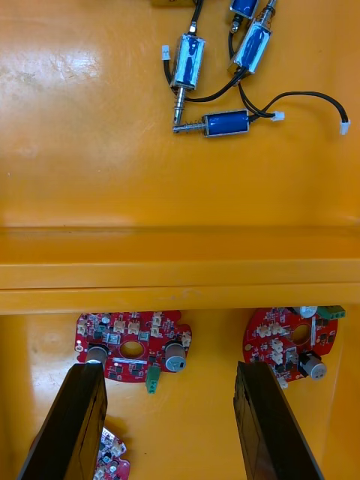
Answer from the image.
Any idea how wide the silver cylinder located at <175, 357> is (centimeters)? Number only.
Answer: 1.6
